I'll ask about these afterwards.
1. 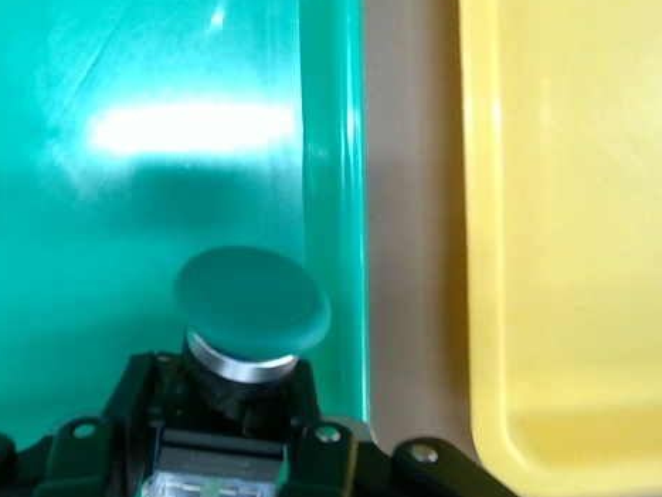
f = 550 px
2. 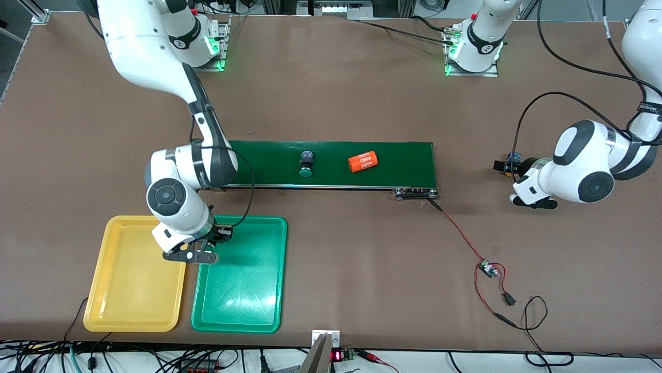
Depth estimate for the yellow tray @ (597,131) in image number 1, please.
0.247 m
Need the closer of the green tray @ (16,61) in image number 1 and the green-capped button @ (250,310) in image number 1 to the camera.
the green-capped button
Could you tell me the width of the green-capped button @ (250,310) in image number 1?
0.037 m
